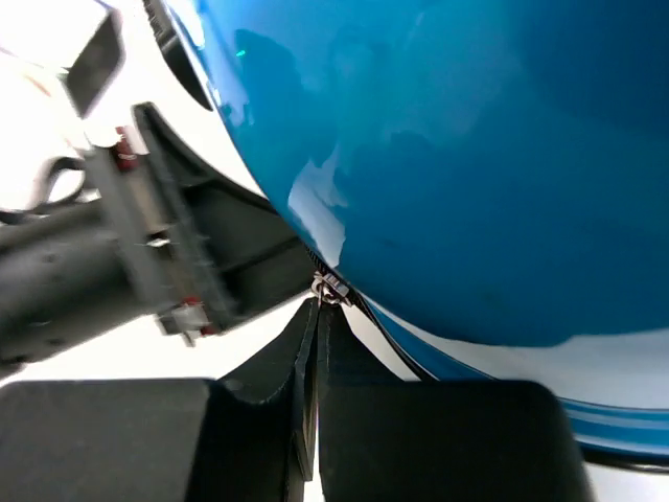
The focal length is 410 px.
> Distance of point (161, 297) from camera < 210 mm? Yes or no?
yes
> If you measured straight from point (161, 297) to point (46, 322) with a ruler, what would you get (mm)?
45 mm
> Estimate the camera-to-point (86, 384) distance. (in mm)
36 mm
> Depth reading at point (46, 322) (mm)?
154 mm
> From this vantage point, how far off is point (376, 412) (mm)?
34 mm
